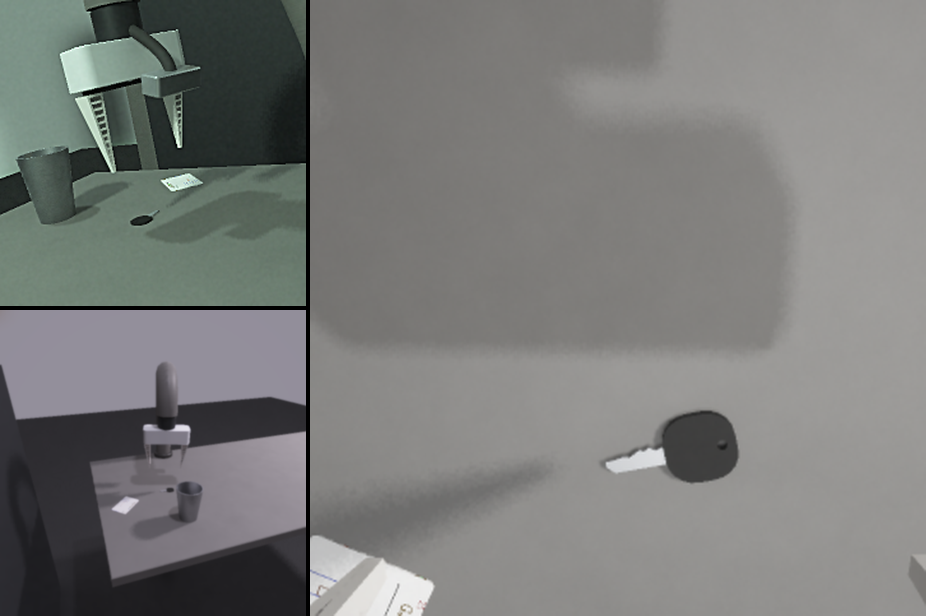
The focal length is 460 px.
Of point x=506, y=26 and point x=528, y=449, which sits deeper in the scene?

point x=528, y=449

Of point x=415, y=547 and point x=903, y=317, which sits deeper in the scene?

point x=415, y=547

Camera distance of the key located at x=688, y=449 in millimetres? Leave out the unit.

174

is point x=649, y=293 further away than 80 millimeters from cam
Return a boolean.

true

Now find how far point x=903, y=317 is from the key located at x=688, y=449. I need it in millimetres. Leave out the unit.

91

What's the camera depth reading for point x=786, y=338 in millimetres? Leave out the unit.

164

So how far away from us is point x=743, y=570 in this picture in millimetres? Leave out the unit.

187

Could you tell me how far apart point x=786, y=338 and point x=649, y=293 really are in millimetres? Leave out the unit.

52

